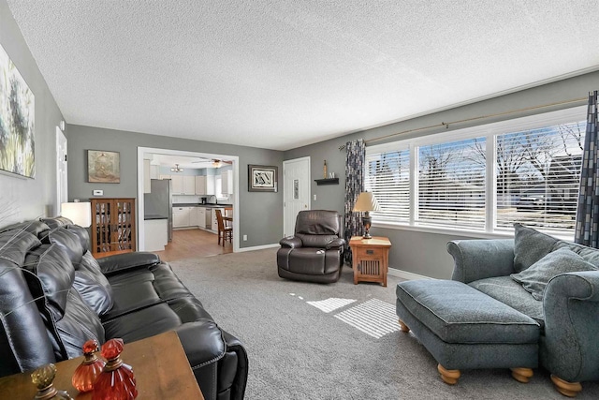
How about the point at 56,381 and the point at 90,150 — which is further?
the point at 90,150

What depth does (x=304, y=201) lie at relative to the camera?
5965 millimetres

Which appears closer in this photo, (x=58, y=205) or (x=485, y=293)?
(x=485, y=293)

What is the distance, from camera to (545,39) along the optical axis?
199 cm

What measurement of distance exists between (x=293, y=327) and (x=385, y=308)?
1050mm

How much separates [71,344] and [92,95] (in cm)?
307

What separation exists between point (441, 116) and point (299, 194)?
3261 millimetres

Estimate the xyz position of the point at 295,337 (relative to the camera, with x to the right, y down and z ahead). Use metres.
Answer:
(-0.04, 1.16, 2.27)

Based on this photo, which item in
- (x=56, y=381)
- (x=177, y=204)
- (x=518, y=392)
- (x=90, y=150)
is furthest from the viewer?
(x=177, y=204)

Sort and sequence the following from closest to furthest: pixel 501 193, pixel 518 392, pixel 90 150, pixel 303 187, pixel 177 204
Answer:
pixel 518 392 → pixel 501 193 → pixel 90 150 → pixel 303 187 → pixel 177 204

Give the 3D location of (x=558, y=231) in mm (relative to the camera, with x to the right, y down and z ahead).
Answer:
(2607, 321, 2719)

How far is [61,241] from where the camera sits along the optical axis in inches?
64.0

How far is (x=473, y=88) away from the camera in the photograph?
289 cm

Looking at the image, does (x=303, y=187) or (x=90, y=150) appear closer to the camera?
(x=90, y=150)

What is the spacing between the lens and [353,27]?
185 centimetres

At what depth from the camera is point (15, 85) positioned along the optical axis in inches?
64.7

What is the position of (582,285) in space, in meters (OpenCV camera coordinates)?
(1.61, 0.48, 1.53)

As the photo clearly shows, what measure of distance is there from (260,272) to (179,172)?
7.27 metres

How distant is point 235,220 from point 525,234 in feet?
16.0

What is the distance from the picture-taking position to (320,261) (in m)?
3.62

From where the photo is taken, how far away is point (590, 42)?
2039 mm

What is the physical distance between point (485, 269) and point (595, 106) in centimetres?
176

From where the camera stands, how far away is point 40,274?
990 millimetres
